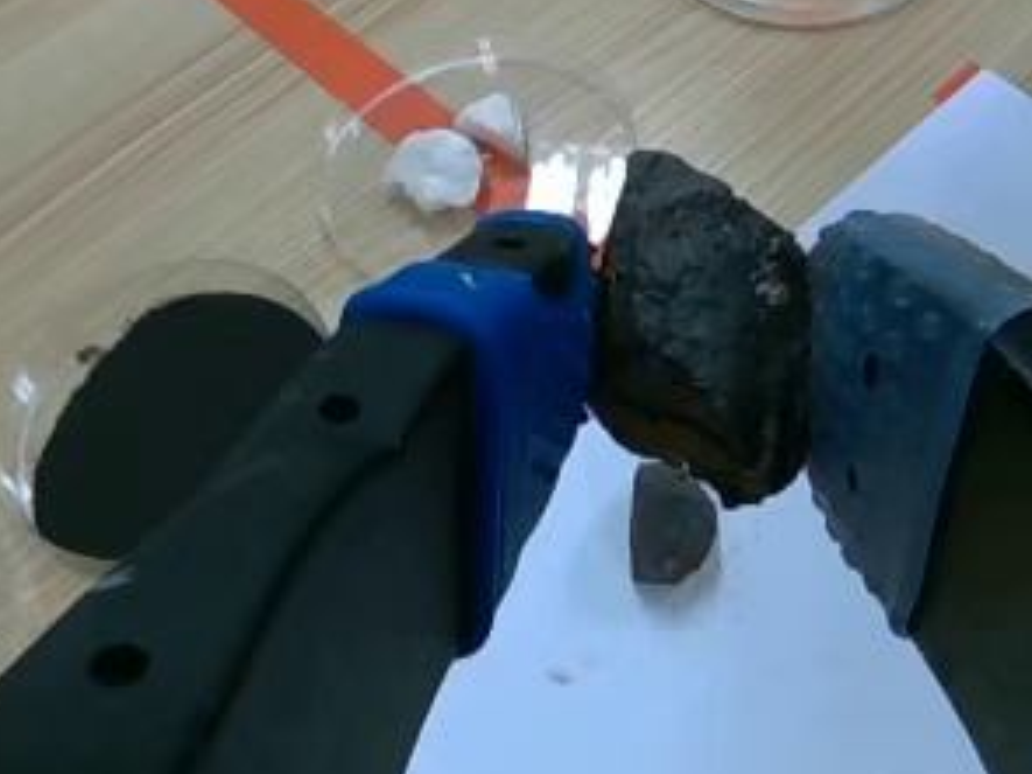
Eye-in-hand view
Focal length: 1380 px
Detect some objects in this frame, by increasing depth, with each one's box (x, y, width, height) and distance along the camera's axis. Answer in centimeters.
- black oval disc: [31, 294, 291, 266]; 35.4 cm
- white cotton ball: [385, 130, 98, 84]; 37.9 cm
- white cotton ball: [458, 95, 70, 66]; 39.0 cm
- clear petri dish: [322, 42, 315, 238]; 39.6 cm

